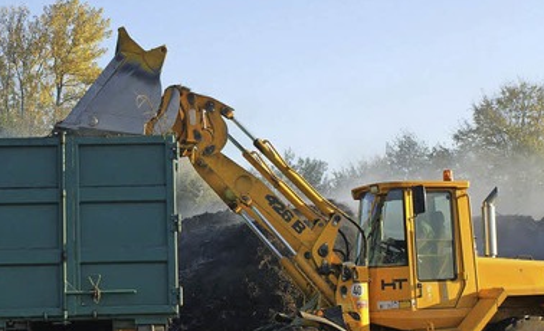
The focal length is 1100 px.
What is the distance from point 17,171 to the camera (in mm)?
12498

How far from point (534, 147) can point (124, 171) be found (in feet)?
145

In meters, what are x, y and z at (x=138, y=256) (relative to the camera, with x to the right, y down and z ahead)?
(-1.52, 1.04, 12.51)

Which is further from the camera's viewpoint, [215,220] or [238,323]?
[215,220]

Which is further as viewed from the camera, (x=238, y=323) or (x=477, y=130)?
(x=477, y=130)

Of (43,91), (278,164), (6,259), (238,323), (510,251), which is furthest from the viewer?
(43,91)

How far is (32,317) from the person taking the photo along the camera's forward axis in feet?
40.4

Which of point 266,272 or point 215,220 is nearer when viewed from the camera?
point 266,272

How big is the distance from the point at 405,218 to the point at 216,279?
32.5 ft

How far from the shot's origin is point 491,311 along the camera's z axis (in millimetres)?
14006

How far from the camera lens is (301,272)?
573 inches

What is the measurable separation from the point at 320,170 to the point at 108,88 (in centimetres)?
5674

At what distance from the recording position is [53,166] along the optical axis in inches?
494

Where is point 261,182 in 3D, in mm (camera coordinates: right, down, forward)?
(-146, 223, 14849)

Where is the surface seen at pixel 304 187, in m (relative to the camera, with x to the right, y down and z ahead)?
(0.43, 0.30, 14.77)

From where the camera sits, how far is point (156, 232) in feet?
41.3

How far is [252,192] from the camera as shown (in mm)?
14808

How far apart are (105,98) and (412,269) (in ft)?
14.7

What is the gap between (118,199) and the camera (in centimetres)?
1257

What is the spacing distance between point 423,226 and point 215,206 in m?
43.3

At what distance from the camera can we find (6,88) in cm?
5589

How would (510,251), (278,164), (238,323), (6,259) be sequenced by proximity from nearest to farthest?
(6,259) < (278,164) < (238,323) < (510,251)

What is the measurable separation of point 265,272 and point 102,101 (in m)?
9.43
